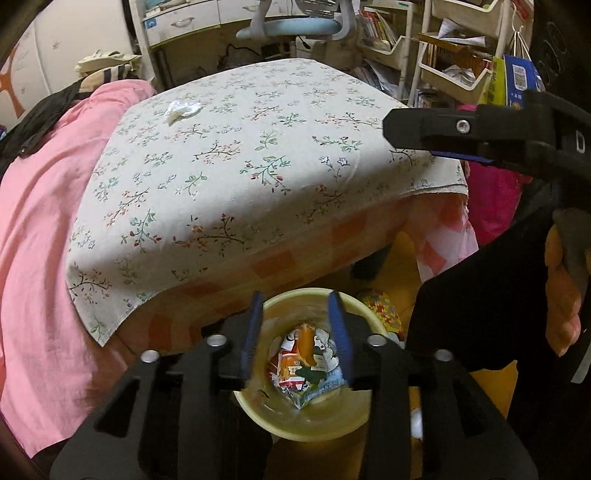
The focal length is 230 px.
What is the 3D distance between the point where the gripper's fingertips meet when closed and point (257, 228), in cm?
9.7

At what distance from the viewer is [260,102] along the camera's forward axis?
30.2 cm

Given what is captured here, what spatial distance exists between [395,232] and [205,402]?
0.42m

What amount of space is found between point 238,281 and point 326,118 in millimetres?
248

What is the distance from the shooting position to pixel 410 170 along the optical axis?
242 mm

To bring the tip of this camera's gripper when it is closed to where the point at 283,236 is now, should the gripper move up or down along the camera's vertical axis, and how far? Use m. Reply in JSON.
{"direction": "up", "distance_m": 0.038}

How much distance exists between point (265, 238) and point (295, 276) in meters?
0.16

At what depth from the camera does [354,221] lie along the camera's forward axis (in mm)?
294

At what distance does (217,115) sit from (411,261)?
22.23 inches

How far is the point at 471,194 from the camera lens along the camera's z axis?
57.8 centimetres

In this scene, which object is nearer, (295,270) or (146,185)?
(146,185)

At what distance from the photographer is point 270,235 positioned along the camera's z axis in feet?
0.73

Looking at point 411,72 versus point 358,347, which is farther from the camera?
point 411,72

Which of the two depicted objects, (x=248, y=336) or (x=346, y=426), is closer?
(x=248, y=336)

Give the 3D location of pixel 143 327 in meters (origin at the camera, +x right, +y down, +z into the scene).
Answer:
(-0.204, 0.119, 0.242)

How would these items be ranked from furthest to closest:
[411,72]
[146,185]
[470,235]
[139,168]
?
[411,72], [470,235], [139,168], [146,185]

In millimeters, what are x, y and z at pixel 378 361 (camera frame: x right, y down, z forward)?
(29, 42, 67)

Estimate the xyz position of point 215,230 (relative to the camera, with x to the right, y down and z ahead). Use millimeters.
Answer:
(-68, -8, 190)

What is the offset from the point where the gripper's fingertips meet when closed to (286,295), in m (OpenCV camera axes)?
(-0.010, 0.042, 0.179)

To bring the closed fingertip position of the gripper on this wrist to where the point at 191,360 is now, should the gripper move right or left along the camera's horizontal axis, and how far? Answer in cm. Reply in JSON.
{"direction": "left", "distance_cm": 3.6}

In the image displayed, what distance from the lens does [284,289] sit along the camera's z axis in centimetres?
40.2

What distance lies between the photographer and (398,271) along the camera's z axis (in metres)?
0.56

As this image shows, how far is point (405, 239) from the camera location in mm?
452

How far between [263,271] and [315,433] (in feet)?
0.77

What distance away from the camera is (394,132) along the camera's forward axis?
84 mm

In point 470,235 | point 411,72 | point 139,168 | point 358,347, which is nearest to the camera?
point 358,347

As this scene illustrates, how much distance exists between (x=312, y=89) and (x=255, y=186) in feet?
0.86
